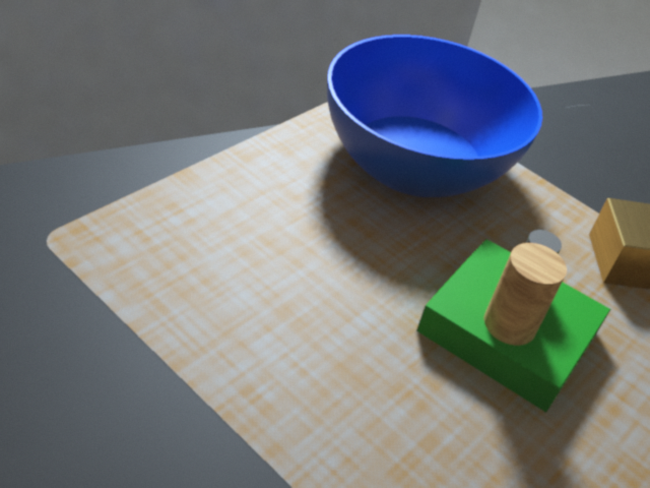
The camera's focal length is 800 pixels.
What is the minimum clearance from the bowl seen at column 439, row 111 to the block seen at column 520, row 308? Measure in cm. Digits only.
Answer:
4
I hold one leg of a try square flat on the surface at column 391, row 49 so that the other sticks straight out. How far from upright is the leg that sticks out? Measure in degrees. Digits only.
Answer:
82
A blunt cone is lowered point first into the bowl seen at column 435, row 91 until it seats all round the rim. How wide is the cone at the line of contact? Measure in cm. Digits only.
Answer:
14
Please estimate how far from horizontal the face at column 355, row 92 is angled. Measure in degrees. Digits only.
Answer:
59
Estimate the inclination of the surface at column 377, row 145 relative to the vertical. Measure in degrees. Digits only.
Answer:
6
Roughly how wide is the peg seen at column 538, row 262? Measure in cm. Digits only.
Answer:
3
